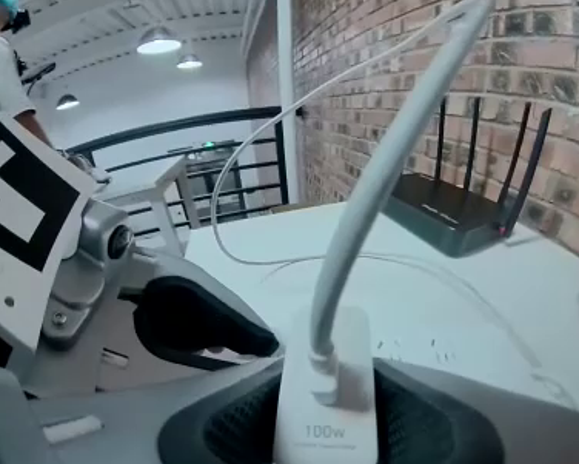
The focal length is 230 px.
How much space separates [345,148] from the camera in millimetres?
1046

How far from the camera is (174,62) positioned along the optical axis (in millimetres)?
3780

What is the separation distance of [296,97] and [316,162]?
1.953ft

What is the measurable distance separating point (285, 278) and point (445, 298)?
7.51 inches

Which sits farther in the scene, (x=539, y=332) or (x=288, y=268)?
(x=288, y=268)

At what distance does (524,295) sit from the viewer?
0.604 feet

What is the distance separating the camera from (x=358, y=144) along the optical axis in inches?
36.17

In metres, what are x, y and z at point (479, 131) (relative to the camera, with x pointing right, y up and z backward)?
(0.399, 0.229, -0.380)

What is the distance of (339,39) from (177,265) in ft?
3.860

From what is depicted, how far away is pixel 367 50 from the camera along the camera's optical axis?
2.315ft

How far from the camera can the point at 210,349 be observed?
0.164 meters

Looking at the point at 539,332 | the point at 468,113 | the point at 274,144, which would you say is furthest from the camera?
the point at 274,144

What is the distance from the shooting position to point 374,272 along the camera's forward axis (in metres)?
0.271

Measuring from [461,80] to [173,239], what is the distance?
3.582 ft

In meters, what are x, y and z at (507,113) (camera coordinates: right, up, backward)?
(0.407, 0.245, -0.305)

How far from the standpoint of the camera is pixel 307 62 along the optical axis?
4.252 feet

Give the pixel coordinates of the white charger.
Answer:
[321,383]

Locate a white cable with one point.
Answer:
(387, 151)

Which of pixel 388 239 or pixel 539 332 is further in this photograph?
pixel 388 239
